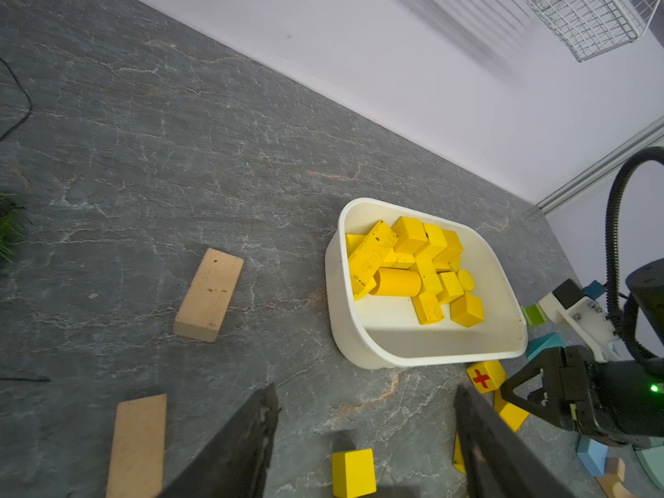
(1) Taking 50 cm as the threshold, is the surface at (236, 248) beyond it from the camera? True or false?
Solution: False
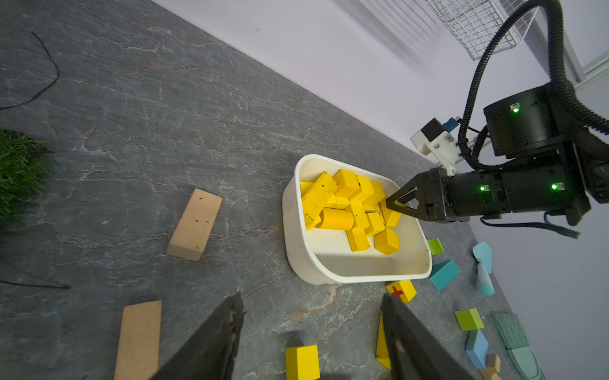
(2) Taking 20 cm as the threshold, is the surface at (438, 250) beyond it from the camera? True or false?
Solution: True
